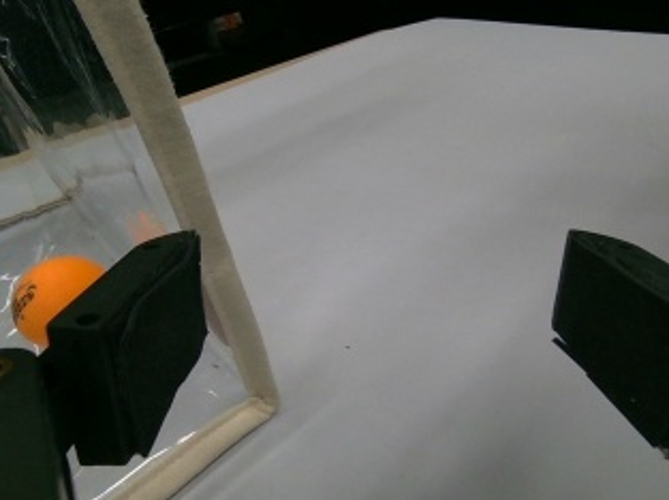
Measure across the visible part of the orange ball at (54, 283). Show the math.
Real size ≈ 3.4 cm
Edges: (20, 329), (75, 256)
Size in the image = sqrt((75 - 20)^2 + (329 - 256)^2) = 91 px
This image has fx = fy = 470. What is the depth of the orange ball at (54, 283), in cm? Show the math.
Depth = focal length * real size / size in the image = 470 * 3.4 / 91 = 17.6 cm
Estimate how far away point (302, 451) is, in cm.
15.5
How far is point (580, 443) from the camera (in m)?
0.148
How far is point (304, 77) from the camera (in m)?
0.492
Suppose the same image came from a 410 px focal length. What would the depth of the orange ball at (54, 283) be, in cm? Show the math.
Depth = focal length * real size / size in the image = 410 * 3.4 / 91 = 15.3 cm
